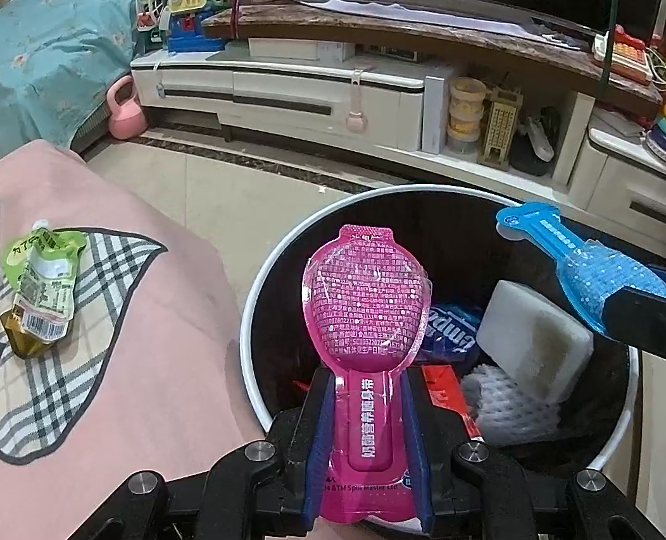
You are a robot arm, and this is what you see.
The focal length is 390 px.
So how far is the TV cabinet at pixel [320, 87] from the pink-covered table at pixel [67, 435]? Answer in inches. 39.0
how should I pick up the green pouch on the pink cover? Grip it gently across the body and don't squeeze hard, since it's soft and anything left inside could leak.
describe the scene A gripper is holding a pink, paddle-shaped package over a black bin with a white rim, which has some wrappers and white packing material in it. To the left is a pink-covered surface with a plaid patch and a green pouch on it. A white cabinet with drawers and shelves runs along the back.
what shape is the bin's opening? round
